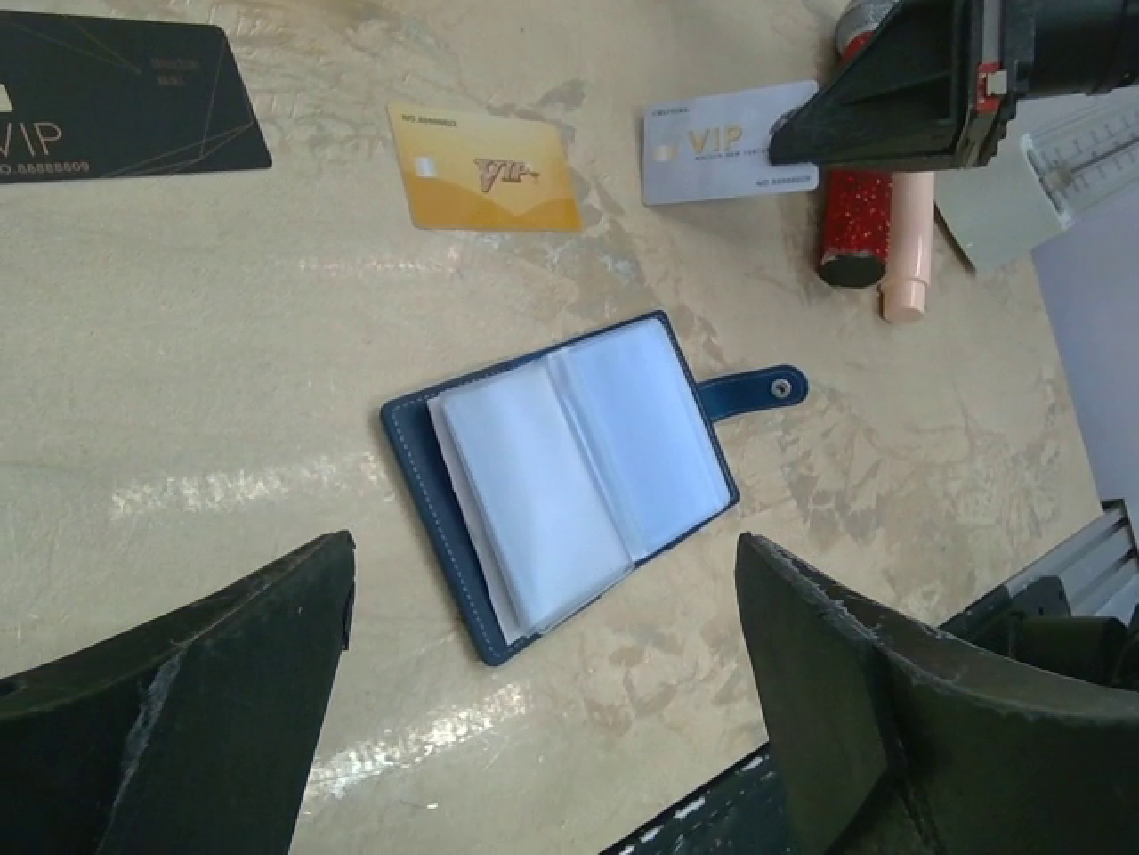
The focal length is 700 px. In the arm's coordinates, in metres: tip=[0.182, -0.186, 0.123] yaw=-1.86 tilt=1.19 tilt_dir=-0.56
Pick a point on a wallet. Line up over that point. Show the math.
Wallet: pixel (566, 462)
Where the gripper would land: (370, 574)
Error right in the picture ≈ 0.073 m
Error up in the picture ≈ 0.047 m
Picture right, in the arm's axes = (cos(yaw), sin(yaw)) = (cos(-1.86), sin(-1.86)) = (-0.285, -0.958)
Picture up, in the arm's axes = (-sin(yaw), cos(yaw)) = (0.958, -0.285)
Move = error right × picture right + error up × picture up = 0.073 × (-0.285, -0.958) + 0.047 × (0.958, -0.285) = (0.024, -0.083) m
Goal = tip + move = (0.182, -0.186) + (0.024, -0.083) = (0.206, -0.269) m
Distance to move = √(0.024² + (-0.083)²) = 0.086 m
Lined up before the move (within 0.02 m)? 0.086 ≥ 0.02, so no
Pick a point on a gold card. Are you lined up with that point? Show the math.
Gold card: pixel (476, 170)
Where the gripper would land: (370, 574)
Error right in the picture ≈ 0.031 m
Error up in the picture ≈ 0.171 m
Picture right, in the arm's axes = (cos(yaw), sin(yaw)) = (cos(-1.86), sin(-1.86)) = (-0.285, -0.958)
Picture up, in the arm's axes = (-sin(yaw), cos(yaw)) = (0.958, -0.285)
Move = error right × picture right + error up × picture up = 0.031 × (-0.285, -0.958) + 0.171 × (0.958, -0.285) = (0.155, -0.078) m
Goal = tip + move = (0.182, -0.186) + (0.155, -0.078) = (0.337, -0.264) m
Distance to move = √(0.155² + (-0.078)²) = 0.174 m
Lined up (within 0.02 m)? 0.174 ≥ 0.02, so no
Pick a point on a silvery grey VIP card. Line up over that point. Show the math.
Silvery grey VIP card: pixel (705, 143)
Where the gripper would land: (370, 574)
Error right in the picture ≈ 0.141 m
Error up in the picture ≈ 0.215 m
Picture right, in the arm's axes = (cos(yaw), sin(yaw)) = (cos(-1.86), sin(-1.86)) = (-0.285, -0.958)
Picture up, in the arm's axes = (-sin(yaw), cos(yaw)) = (0.958, -0.285)
Move = error right × picture right + error up × picture up = 0.141 × (-0.285, -0.958) + 0.215 × (0.958, -0.285) = (0.166, -0.196) m
Goal = tip + move = (0.182, -0.186) + (0.166, -0.196) = (0.348, -0.382) m
Distance to move = √(0.166² + (-0.196)²) = 0.257 m
Lined up before the move (within 0.02 m)? 0.257 ≥ 0.02, so no
